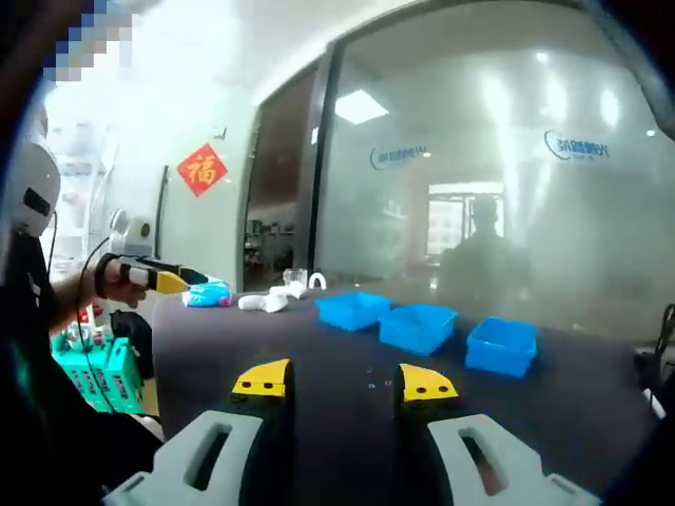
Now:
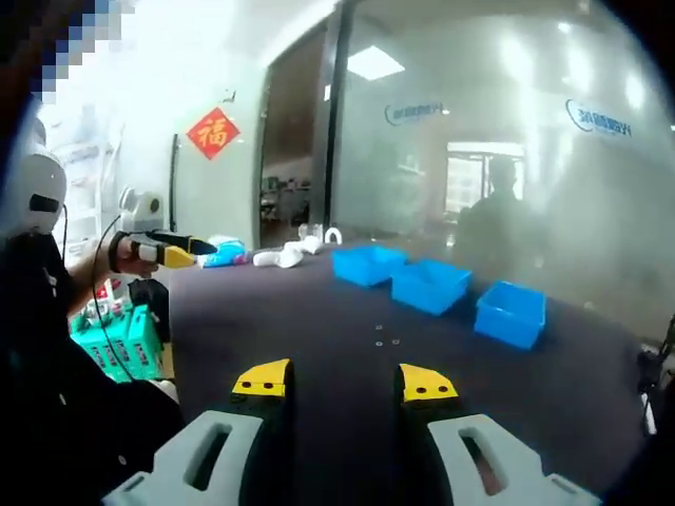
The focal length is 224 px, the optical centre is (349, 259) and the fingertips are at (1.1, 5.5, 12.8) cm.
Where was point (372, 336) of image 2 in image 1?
[364, 378]
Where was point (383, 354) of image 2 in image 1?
[376, 395]
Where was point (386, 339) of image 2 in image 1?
[378, 381]
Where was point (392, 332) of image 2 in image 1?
[384, 374]
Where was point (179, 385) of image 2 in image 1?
[164, 421]
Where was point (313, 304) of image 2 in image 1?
[301, 348]
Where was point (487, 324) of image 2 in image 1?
[478, 358]
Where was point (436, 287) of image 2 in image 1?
[423, 328]
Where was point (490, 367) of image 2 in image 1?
[486, 398]
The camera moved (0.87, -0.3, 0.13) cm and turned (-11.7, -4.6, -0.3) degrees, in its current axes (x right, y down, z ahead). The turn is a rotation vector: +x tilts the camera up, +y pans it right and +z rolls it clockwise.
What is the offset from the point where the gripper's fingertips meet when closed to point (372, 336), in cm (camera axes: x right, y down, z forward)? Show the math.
Match in image 1: (364, 378)
Lens distortion: too large to triangulate
Estimated depth: about 29.8 cm
Right of the camera: about 3.3 cm
Down from the camera: about 10.7 cm
From the fingertips = (right, down, depth) - fingertips = (3.3, 10.7, 29.8) - (1.1, 5.5, 12.8) = (2.2, 5.2, 17.0) cm
Between the fingers? no
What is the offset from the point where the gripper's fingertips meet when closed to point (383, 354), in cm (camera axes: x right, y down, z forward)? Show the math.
Match in image 1: (376, 395)
Lens distortion: too large to triangulate
Estimated depth: about 25.9 cm
Right of the camera: about 4.2 cm
Down from the camera: about 11.8 cm
From the fingertips = (right, down, depth) - fingertips = (4.2, 11.8, 25.9) - (1.1, 5.5, 12.8) = (3.1, 6.3, 13.1) cm
Between the fingers? no
